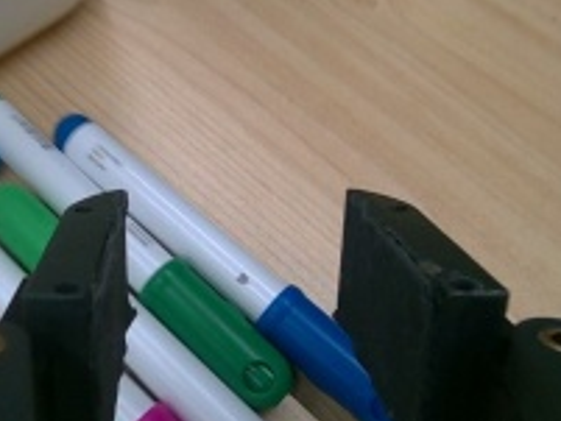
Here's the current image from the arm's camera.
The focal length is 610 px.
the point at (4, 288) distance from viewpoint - 15.6 centimetres
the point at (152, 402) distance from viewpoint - 15.0 centimetres
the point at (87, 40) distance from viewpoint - 21.8 centimetres
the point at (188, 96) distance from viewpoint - 21.4 centimetres
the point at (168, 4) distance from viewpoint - 23.4 centimetres
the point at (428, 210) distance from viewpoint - 21.0 centimetres
